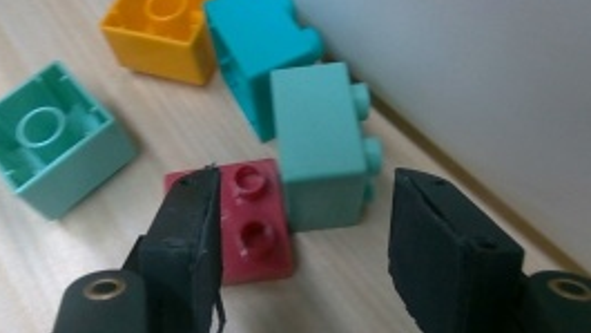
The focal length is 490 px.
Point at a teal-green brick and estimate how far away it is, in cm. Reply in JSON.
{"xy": [328, 157], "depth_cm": 11.0}
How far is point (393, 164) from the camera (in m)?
0.14
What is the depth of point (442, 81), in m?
0.11
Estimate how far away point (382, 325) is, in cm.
12.0
